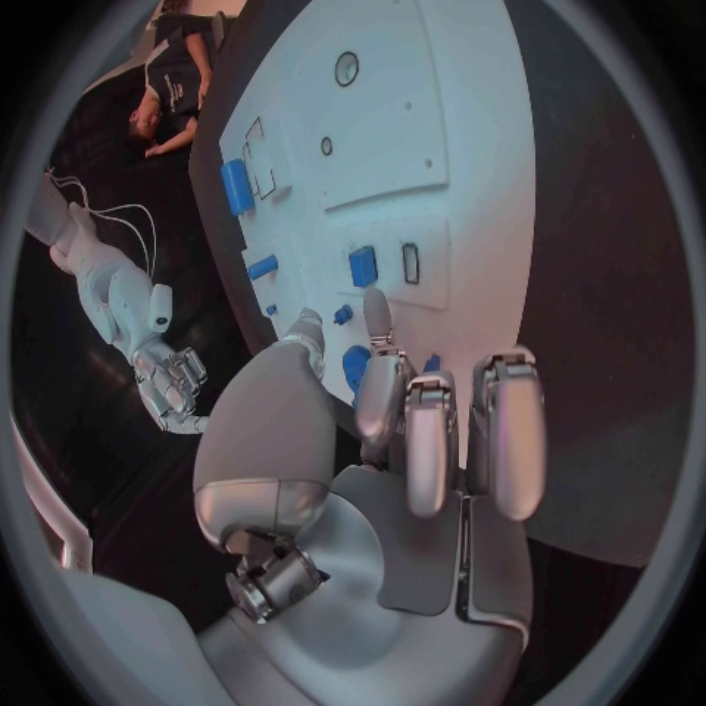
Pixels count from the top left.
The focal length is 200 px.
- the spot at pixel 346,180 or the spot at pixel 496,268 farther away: the spot at pixel 346,180
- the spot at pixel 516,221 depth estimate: 8 cm
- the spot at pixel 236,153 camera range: 20 cm
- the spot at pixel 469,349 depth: 14 cm
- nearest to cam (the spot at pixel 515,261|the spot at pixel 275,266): the spot at pixel 515,261
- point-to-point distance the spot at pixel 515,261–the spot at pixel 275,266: 25 cm
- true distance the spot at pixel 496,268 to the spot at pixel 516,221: 3 cm
